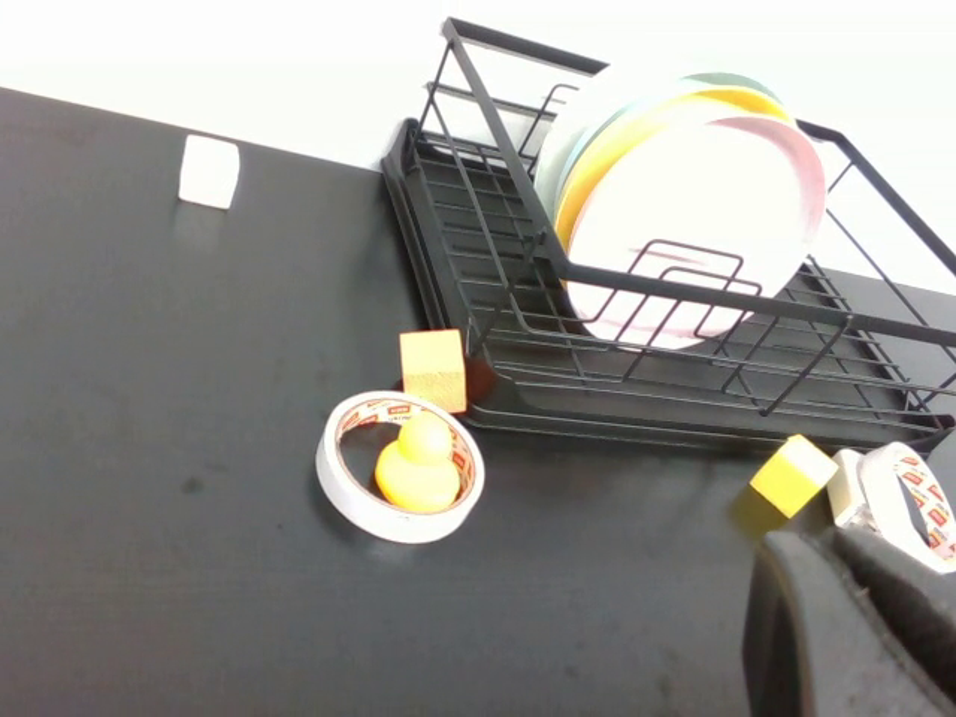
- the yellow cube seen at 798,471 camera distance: 24.3 inches
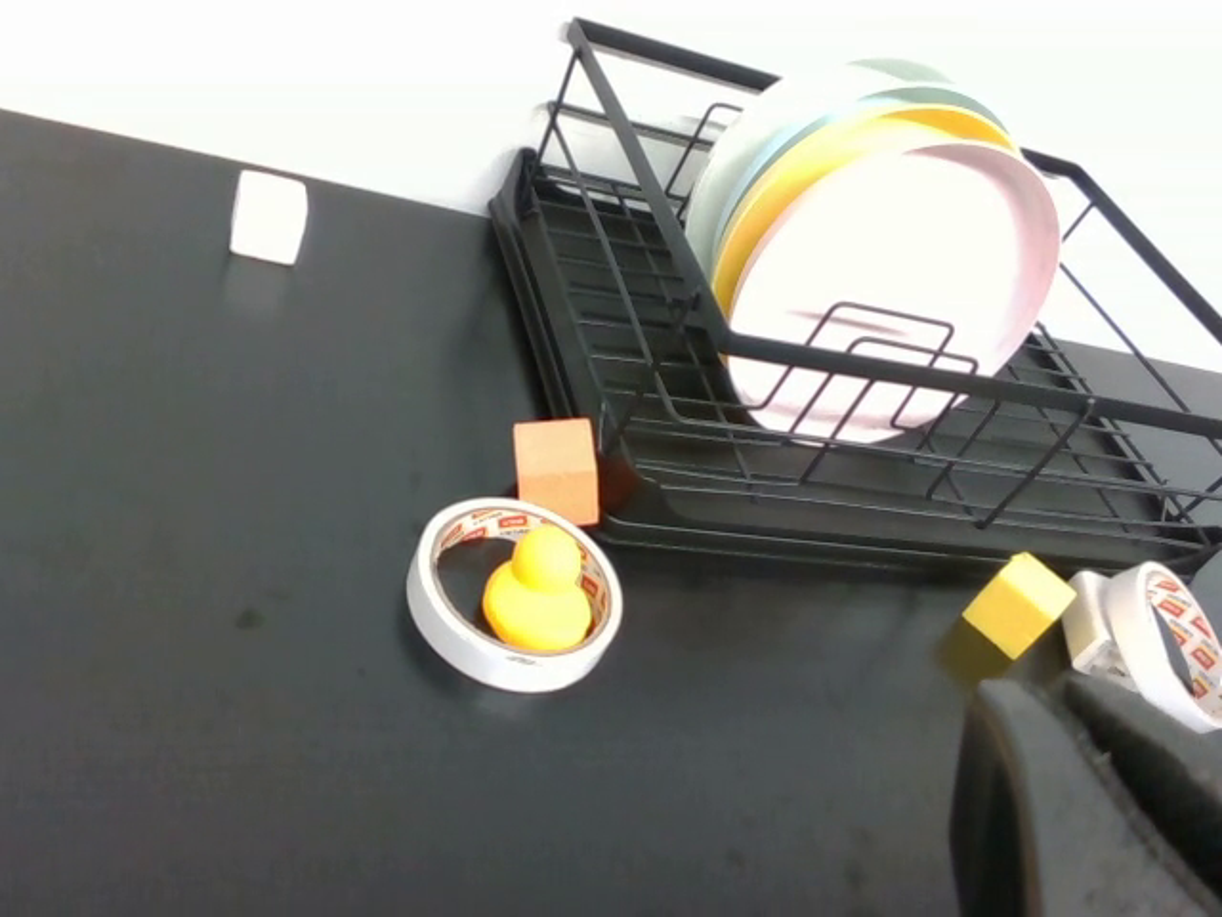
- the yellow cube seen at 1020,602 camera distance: 24.3 inches
